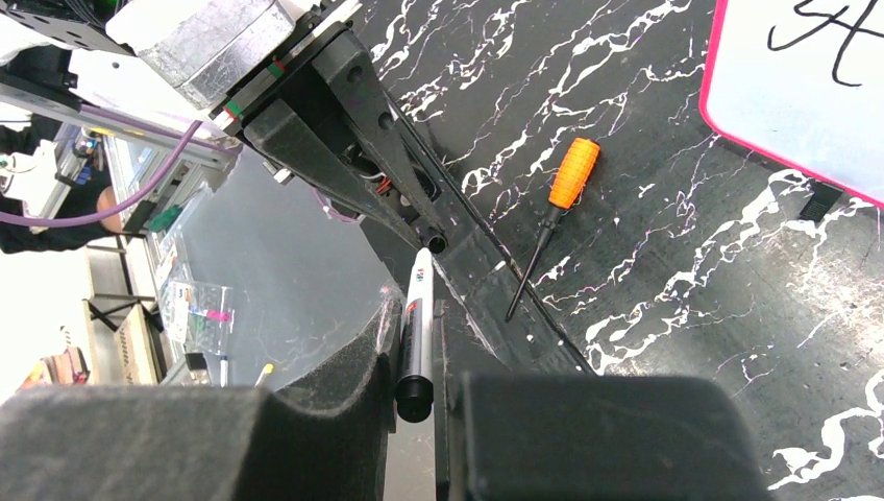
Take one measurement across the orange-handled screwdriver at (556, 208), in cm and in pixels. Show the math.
True size ≈ 18.1 cm
Edges: (504, 318), (589, 140)
Size in the image = √((589 - 504)² + (318 - 140)²) = 197 px
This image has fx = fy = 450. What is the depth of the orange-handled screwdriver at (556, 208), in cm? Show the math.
Distance from the camera = focal length × true size / size in the image = 450 × 18.1 / 197 = 41.3 cm
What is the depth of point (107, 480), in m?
0.030
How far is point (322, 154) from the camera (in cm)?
20.7
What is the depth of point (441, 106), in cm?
52.6
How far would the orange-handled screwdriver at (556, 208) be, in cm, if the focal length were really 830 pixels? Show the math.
Distance from the camera = focal length × true size / size in the image = 830 × 18.1 / 197 = 76.3 cm
